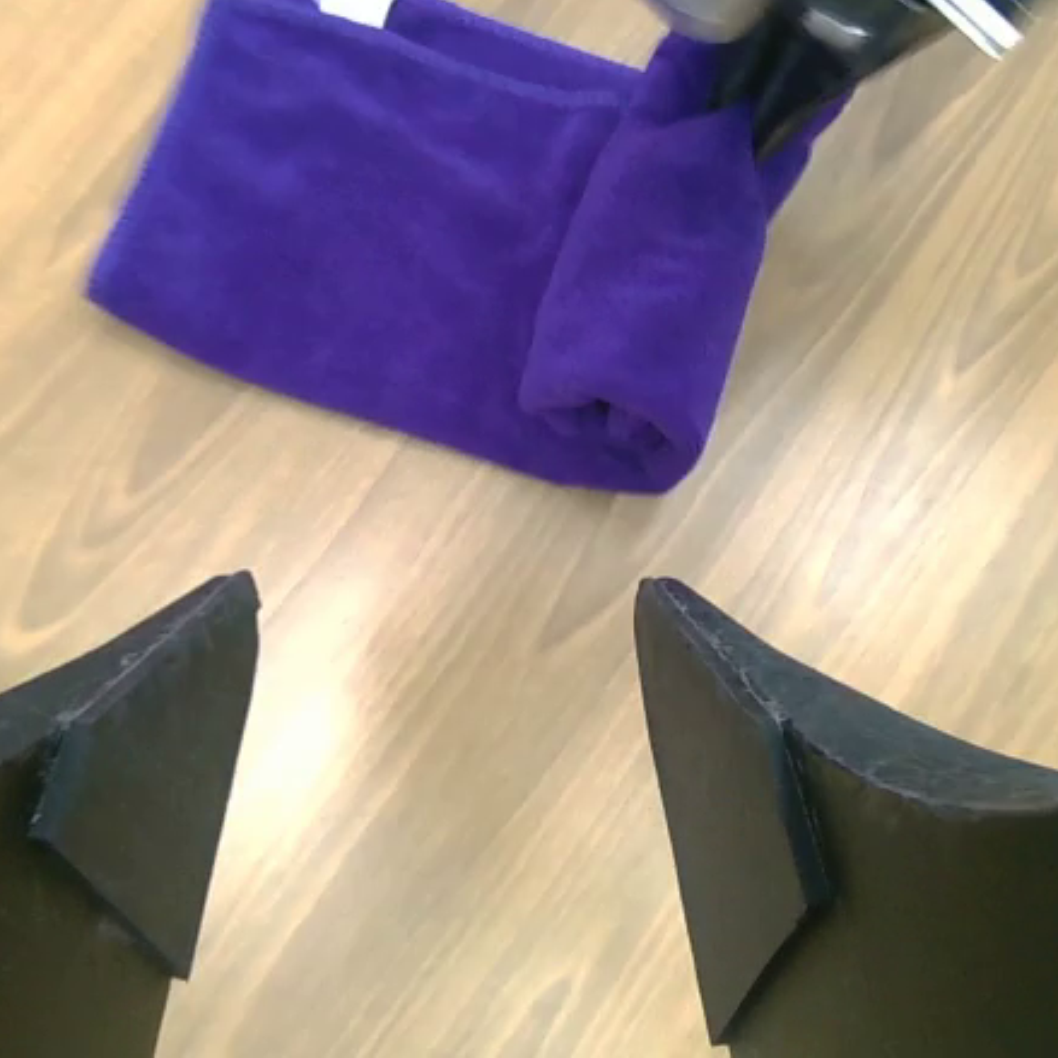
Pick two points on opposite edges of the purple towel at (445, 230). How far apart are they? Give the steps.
Actual span ≈ 15.3 cm
Edges: (381, 423), (512, 30)
Apparent span = √((512 - 381)² + (423 - 30)²) = 414 px
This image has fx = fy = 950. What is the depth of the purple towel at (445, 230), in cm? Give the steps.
Distance = focal length × actual span / apparent span = 950 × 15.3 / 414 = 35.1 cm
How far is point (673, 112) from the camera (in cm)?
28.7
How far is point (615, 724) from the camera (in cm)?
31.4
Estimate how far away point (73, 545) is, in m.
0.318
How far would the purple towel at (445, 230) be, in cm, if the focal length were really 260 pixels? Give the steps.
Distance = focal length × actual span / apparent span = 260 × 15.3 / 414 = 9.6 cm
